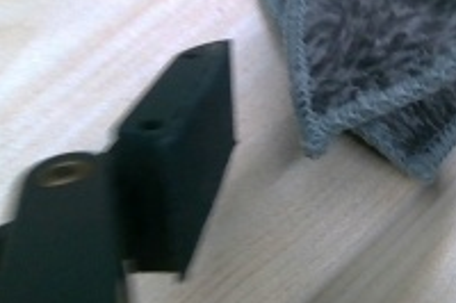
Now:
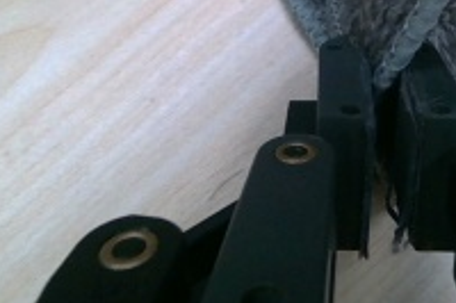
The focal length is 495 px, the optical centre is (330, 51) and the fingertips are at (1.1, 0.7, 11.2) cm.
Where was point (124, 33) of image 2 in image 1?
[104, 35]
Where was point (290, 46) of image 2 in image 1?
[265, 55]
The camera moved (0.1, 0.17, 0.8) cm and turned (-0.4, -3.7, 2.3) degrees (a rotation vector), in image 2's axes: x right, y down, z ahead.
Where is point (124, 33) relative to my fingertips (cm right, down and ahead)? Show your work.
Match in image 1: (104, 35)
Lens distortion: small
With the camera's turn undone = (104, 35) rotated by (0.4, 3.7, -2.3) degrees = (141, 40)
Parallax in x = 141 − 124 = 17 px
Pixels from centre = 141 − 330 = -189 px
Depth = (focal length × move right − pixels from centre × move ahead) / parallax = (495 × 0.1 − (-189) × 0.8) / 17 = (49.5 − (-151.2)) / 17 = 200.7 / 17 = 11.8 cm
Right of the camera = (x − centre x) × depth / focal length = (124 − 330) × 11.8 / 495 = -4.9 cm
Down from the camera = (y − centre y) × depth / focal length = (33 − 51) × 11.8 / 495 = -0.4 cm
From the fingertips = (right, down, depth) − fingertips = (-4.9, -0.4, 11.8) − (1.1, 0.7, 11.2) = (-6.0, -1.1, 0.6) cm
Would closing now pinch that exact spot? no
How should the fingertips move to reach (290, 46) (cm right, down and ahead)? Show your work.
Match in image 1: (265, 55)
Lens distortion: small
With the camera's turn undone = (265, 55) rotated by (0.4, 3.7, -2.3) degrees = (297, 53)
Parallax in x = 297 − 290 = 7 px, too small to triangulate
Estimated depth ≈ 11.7 cm
Right of the camera = (x − centre x) × depth / focal length = (290 − 330) × 11.7 / 495 = -0.9 cm
Down from the camera = (y − centre y) × depth / focal length = (46 − 51) × 11.7 / 495 = -0.1 cm
From the fingertips = (right, down, depth) − fingertips = (-0.9, -0.1, 11.7) − (1.1, 0.7, 11.2) = (-2.0, -0.8, 0.5) cm
Would closing now pinch that exact spot? maybe
